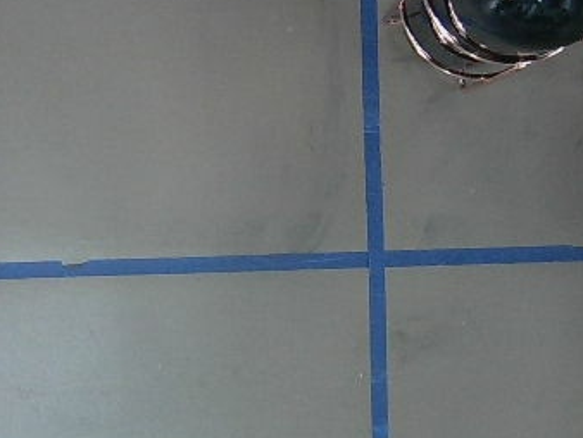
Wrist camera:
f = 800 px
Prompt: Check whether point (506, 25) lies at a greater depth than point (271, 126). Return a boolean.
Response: False

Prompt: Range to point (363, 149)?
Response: 47.9 centimeters.

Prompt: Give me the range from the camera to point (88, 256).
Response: 47.9 centimeters.

